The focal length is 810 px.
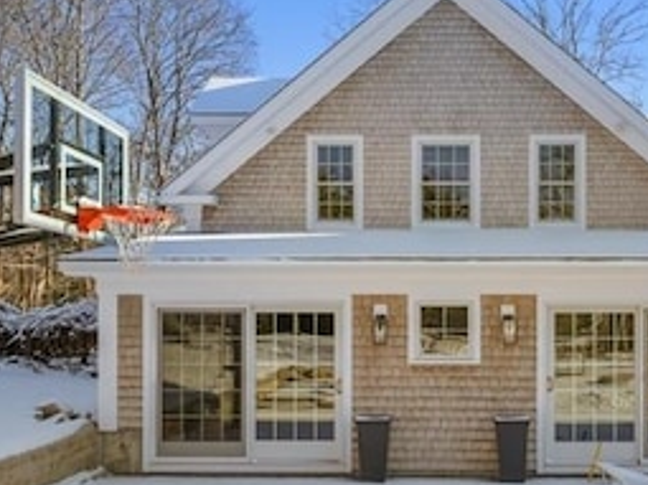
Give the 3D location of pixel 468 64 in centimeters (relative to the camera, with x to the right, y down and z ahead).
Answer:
(217, -260, 1204)

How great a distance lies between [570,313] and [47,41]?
21255 millimetres

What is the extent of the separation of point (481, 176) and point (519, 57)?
183cm

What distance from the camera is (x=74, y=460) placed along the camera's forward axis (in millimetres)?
10249

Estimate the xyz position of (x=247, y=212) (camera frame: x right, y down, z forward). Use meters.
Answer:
(-1.06, -0.42, 12.26)

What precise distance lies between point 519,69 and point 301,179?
3.59m

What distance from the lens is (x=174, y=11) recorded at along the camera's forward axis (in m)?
29.5

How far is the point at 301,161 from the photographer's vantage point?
12239 mm

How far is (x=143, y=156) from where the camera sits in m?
28.3

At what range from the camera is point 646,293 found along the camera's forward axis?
980cm

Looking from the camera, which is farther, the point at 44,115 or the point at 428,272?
the point at 428,272

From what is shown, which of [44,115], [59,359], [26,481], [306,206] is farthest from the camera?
[59,359]

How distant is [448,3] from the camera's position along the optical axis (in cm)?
1217

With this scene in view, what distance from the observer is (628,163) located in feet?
37.8

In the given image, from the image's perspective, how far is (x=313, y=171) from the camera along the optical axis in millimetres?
12206

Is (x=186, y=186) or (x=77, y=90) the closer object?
(x=186, y=186)

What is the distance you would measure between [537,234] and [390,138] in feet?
8.56

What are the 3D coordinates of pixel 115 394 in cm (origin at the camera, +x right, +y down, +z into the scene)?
(-264, 199, 1082)

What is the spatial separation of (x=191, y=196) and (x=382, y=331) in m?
3.73

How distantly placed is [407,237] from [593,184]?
9.43 ft

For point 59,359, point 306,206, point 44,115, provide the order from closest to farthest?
point 44,115 → point 306,206 → point 59,359

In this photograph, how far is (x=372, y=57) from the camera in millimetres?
12213

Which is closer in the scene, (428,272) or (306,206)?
(428,272)
